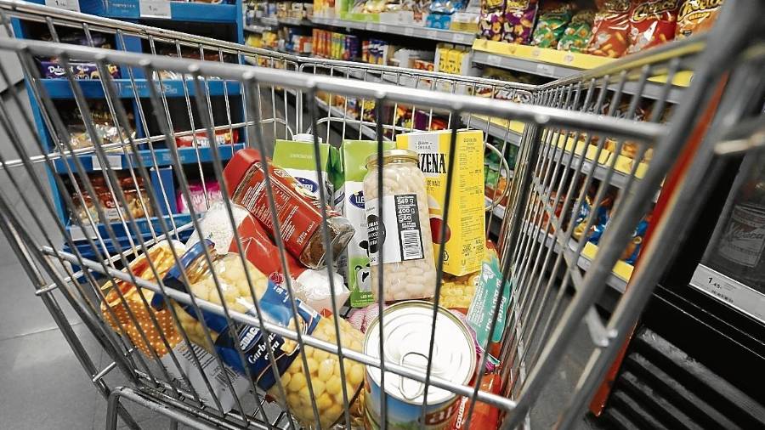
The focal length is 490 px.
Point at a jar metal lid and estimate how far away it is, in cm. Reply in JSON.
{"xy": [393, 156], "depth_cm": 56.3}
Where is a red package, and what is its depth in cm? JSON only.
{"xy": [204, 139], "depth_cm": 126.7}
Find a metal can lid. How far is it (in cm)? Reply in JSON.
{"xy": [416, 348], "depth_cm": 42.4}
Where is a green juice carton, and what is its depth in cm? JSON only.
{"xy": [355, 217], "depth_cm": 58.0}
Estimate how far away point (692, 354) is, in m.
0.71
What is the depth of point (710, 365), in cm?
69.3
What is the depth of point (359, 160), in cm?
61.6
